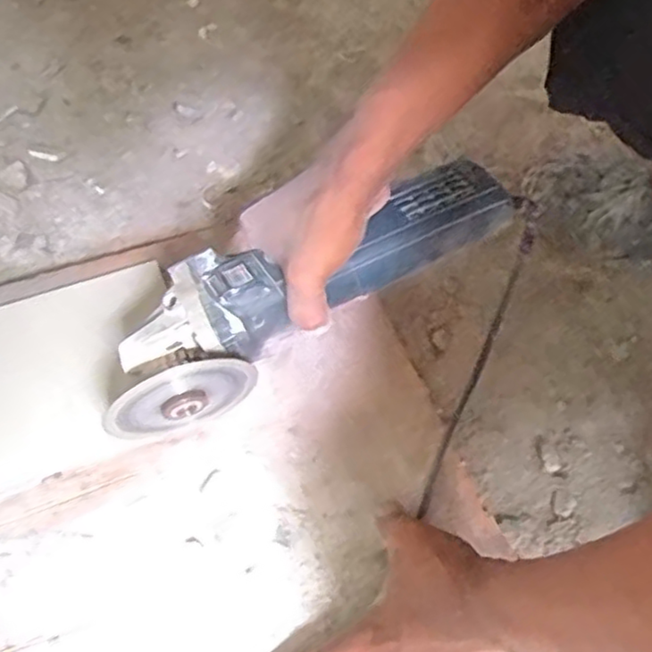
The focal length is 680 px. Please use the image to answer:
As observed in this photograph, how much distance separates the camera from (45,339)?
528 millimetres

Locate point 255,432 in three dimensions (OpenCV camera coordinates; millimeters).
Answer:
(-51, 78, 496)

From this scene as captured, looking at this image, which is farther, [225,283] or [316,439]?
[316,439]

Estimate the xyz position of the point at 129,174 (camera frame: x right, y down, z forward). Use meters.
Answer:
(-0.192, -0.149, 0.663)

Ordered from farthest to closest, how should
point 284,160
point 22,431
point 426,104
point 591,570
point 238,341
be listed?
point 284,160
point 22,431
point 238,341
point 426,104
point 591,570

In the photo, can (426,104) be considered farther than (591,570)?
Yes

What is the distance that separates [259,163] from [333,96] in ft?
0.442

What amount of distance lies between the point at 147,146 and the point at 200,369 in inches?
14.40

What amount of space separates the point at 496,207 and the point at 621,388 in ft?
0.666

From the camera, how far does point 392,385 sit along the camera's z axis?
52.6 cm

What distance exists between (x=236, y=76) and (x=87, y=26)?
0.619 ft

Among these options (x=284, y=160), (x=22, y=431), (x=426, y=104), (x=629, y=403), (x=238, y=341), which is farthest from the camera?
(x=284, y=160)

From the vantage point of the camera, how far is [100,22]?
78.9 centimetres

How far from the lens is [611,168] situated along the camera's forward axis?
0.630 metres

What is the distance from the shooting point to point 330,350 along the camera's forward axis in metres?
0.541

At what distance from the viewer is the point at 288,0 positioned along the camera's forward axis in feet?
2.771

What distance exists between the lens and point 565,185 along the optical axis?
60.2cm

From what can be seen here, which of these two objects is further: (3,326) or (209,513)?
(3,326)

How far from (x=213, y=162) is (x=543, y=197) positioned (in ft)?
1.045

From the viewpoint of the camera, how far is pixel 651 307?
0.594 metres

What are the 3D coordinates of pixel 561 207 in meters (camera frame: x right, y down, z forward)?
(0.208, -0.104, 0.596)

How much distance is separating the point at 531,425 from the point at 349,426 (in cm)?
14.4

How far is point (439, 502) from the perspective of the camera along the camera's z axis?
476mm
